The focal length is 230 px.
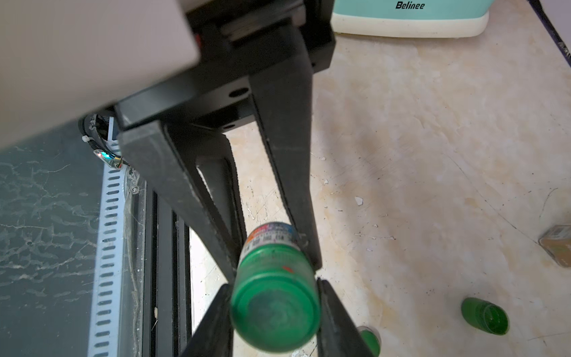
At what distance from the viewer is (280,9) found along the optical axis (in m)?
0.072

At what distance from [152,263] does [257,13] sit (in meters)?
0.351

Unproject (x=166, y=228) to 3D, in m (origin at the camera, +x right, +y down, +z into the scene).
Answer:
(-0.180, 0.069, 0.335)

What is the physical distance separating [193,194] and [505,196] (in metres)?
0.465

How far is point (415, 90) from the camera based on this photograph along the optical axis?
412 mm

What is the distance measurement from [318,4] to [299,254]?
85 millimetres

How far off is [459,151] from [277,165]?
1.372 ft

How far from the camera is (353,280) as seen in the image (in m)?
0.327

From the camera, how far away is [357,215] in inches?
13.81

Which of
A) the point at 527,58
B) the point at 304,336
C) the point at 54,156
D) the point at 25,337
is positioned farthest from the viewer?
the point at 527,58

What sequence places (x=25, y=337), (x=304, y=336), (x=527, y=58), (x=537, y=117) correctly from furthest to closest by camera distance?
(x=527, y=58) → (x=537, y=117) → (x=25, y=337) → (x=304, y=336)

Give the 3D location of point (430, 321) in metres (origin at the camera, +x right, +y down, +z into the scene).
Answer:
(0.188, 0.173, 0.319)

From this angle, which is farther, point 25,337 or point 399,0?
point 399,0

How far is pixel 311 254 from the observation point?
3.82 inches

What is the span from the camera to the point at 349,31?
1.368 feet

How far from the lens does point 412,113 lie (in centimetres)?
40.0

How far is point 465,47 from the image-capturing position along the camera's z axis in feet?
1.449

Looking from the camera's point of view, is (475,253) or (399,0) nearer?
(475,253)

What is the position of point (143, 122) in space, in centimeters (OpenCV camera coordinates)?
(-5.0, -1.8, 7.6)

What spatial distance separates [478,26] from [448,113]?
0.142 meters

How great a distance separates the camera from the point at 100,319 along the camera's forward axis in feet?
0.980

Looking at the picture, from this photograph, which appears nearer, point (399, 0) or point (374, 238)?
point (374, 238)

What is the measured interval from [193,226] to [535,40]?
2.239 ft
